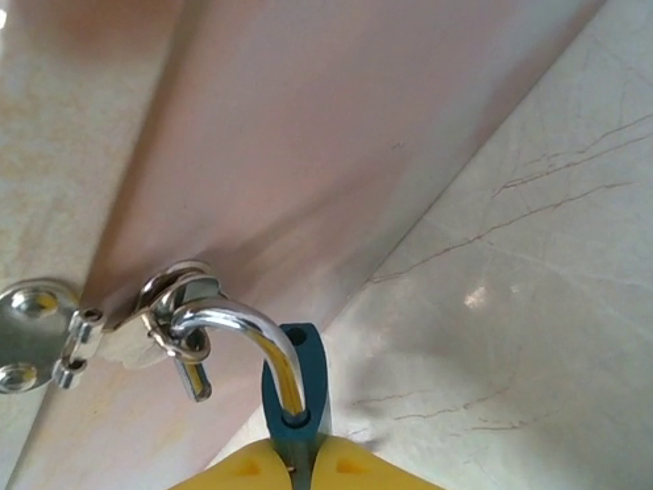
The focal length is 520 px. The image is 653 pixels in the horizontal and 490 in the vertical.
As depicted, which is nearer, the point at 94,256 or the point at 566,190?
the point at 94,256

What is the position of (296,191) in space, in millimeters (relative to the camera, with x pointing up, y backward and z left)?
(8, -81, 5)

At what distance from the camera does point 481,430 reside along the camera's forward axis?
0.340 feet

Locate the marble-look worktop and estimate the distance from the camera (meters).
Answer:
(564,220), 0.094 meters

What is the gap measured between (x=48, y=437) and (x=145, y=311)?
39 mm

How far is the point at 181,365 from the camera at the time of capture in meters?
0.079

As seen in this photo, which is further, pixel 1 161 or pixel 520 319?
pixel 520 319

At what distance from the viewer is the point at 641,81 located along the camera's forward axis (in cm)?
8.7

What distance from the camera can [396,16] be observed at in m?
0.066

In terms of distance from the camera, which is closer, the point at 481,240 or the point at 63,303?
the point at 63,303

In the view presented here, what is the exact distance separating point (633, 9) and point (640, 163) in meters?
0.025

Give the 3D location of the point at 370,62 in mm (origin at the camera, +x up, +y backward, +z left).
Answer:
(24, -70, -6)

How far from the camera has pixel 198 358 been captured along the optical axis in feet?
0.255

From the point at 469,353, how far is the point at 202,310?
0.058 m

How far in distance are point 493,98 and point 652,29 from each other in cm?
2.5

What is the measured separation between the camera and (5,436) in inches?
3.03

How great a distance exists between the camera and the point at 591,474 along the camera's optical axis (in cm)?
9.0

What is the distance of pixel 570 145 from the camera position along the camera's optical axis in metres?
0.094

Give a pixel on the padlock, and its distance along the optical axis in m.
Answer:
(298, 385), 0.083 m
